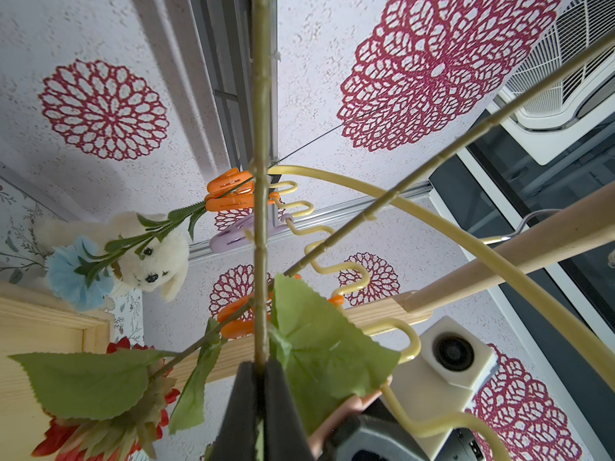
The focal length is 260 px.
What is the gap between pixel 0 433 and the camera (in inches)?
9.05

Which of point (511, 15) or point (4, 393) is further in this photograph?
point (511, 15)

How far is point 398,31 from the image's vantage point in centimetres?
43.1

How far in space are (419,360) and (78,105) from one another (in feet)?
1.639

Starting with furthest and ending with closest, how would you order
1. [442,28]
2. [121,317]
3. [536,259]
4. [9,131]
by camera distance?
[121,317], [442,28], [9,131], [536,259]

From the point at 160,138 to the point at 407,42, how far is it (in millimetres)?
444

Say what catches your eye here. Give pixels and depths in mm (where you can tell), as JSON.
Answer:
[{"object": "light-blue carnation", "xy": [75, 275], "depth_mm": 289}, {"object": "wavy bar", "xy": [364, 276]}, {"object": "green flower stem", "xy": [261, 239]}, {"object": "plush dog", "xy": [150, 256], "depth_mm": 341}]

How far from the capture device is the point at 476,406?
0.698 meters

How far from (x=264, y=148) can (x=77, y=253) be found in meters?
0.372

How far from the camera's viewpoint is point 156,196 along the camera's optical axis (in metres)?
0.533

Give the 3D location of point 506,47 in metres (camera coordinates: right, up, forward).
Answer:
(0.366, 0.323, 0.553)

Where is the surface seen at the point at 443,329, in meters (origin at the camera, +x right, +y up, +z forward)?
(0.093, -0.065, 0.200)

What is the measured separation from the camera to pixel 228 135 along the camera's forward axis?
12.91 inches

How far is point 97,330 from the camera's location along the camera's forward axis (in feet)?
1.260

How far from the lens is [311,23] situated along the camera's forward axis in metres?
0.365

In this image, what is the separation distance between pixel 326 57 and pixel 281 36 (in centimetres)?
8.8

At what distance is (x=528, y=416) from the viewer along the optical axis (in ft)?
2.307

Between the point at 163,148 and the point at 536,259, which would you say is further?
the point at 163,148
